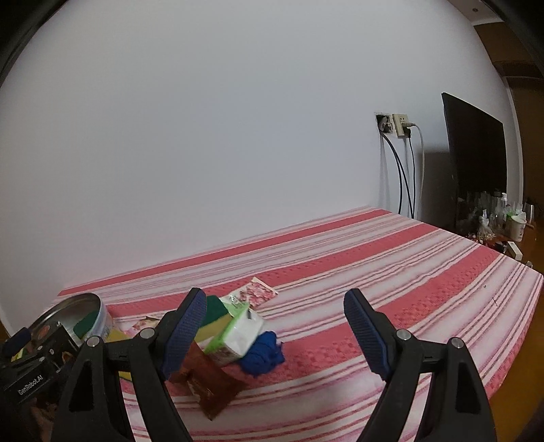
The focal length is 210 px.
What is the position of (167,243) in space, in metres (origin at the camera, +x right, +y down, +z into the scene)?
(-0.282, 0.028, 0.507)

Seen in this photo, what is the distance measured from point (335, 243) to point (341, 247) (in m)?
0.023

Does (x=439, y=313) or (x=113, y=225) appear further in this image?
(x=113, y=225)

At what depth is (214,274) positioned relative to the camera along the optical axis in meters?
0.396

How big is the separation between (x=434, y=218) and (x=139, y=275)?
3.620ft

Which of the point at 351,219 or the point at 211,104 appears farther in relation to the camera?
the point at 351,219

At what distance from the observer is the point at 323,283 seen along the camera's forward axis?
29.5cm

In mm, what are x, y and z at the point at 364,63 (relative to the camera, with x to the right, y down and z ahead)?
(303, -565, 482)

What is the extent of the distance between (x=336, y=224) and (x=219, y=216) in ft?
0.976

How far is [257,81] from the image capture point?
1.450 feet

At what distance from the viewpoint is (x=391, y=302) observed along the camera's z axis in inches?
8.54

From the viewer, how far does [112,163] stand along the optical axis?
0.408 m

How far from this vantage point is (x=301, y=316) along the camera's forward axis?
0.795 ft

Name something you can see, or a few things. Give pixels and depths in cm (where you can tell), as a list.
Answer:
- dark monitor [476,153]
- green tissue pack [238,332]: 16.1 cm
- pink-flowered packet [260,292]: 29.4 cm
- blue cloth [264,354]: 17.2 cm
- brown packet [209,381]

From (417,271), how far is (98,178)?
2.390 ft

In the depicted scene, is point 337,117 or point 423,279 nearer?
point 423,279

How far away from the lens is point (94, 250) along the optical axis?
45.3 cm

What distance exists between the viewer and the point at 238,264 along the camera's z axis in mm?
417
